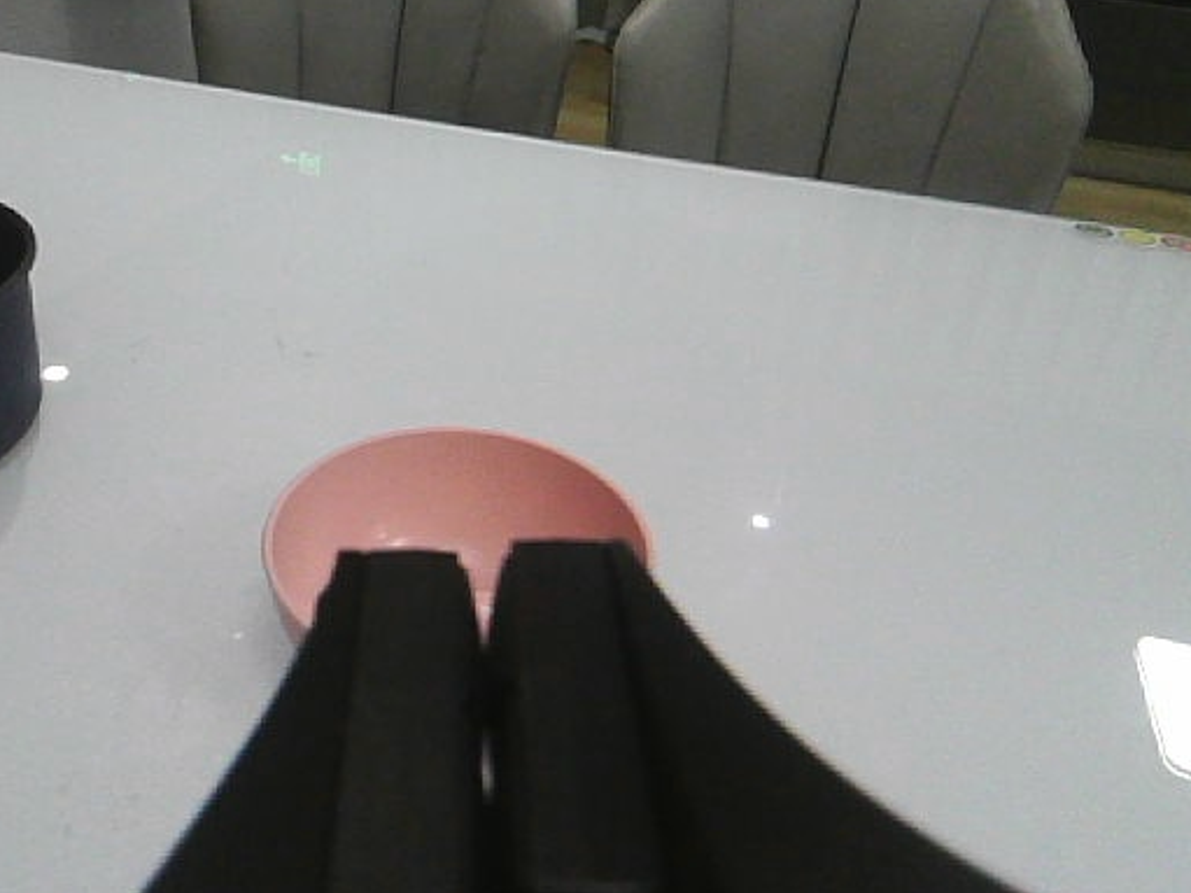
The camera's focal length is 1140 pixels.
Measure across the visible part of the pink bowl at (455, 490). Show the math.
Actual size ≈ 13.5 cm
Edges: (265, 540), (637, 512)
Apparent size = √((637 − 265)² + (540 − 512)²) = 373 px
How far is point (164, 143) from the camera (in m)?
0.890
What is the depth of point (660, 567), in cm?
47.9
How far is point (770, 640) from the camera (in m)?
0.447
